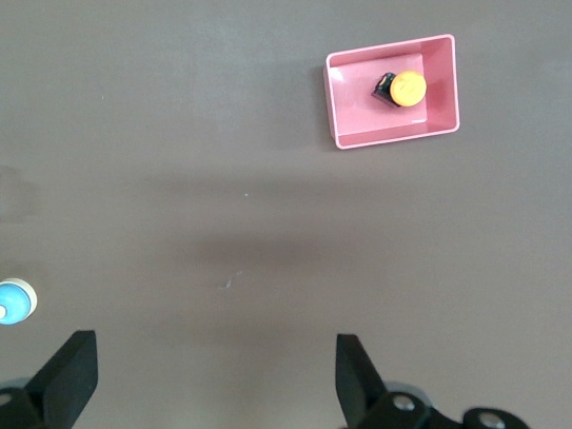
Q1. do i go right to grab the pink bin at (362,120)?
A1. yes

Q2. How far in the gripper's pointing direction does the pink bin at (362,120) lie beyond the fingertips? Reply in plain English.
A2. Roughly 387mm.

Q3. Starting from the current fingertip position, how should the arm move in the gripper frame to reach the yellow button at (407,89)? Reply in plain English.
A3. Approximately 191mm to the right, 144mm up and 304mm forward.

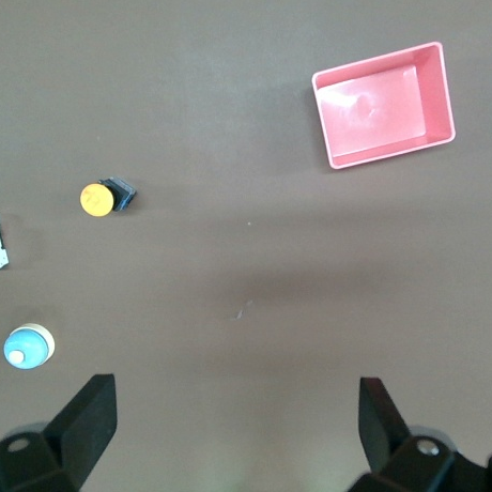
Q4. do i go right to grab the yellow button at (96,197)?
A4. no

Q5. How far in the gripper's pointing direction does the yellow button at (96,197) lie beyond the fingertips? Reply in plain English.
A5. Roughly 315mm.

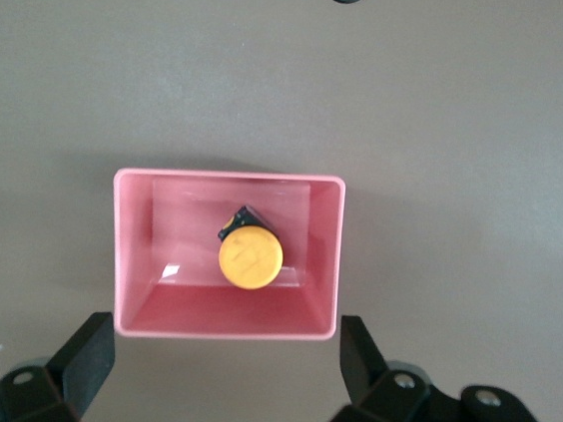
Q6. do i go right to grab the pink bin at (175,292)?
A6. no

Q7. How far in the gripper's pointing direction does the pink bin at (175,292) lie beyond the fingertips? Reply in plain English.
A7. Roughly 136mm.

